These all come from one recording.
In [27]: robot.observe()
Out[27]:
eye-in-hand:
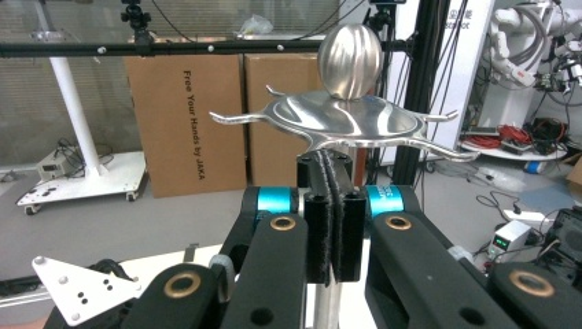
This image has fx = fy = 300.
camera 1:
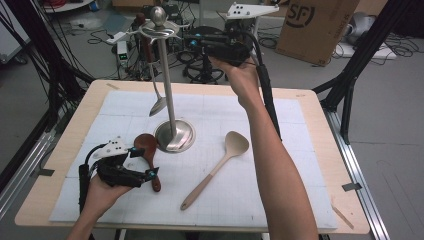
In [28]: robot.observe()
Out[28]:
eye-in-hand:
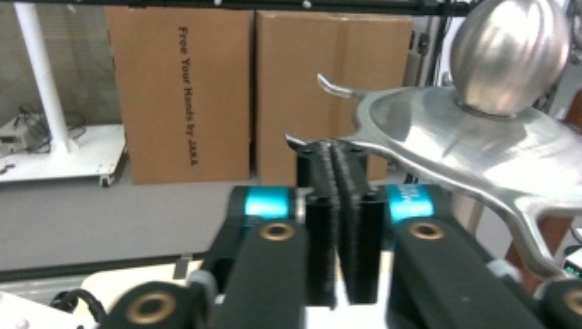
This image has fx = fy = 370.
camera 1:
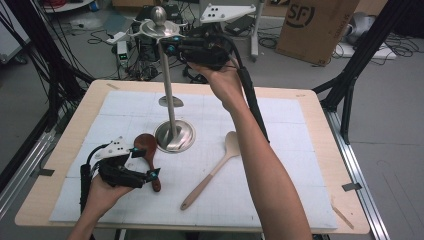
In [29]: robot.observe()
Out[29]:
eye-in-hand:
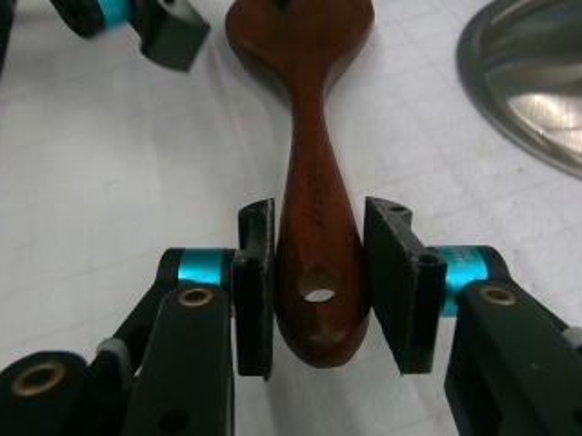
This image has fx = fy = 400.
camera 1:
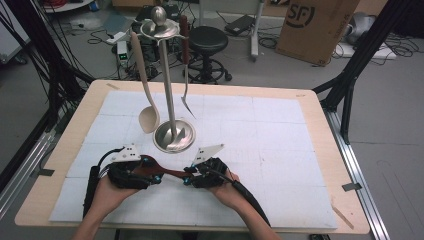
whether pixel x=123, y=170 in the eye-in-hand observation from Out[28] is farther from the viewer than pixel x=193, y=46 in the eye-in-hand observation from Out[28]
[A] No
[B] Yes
B
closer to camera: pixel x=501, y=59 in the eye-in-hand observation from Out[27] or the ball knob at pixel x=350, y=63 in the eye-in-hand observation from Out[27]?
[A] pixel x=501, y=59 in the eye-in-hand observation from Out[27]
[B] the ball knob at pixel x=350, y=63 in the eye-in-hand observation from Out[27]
B
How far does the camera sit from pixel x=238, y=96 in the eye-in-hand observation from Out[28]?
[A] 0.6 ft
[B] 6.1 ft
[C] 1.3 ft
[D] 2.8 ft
B
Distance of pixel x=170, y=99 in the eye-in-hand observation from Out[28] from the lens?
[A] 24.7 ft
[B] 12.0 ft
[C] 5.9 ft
C
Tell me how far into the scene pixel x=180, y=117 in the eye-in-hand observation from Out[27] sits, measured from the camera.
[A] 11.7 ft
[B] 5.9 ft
B
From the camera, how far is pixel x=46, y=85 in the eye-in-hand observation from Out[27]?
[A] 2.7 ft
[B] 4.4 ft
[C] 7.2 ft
C
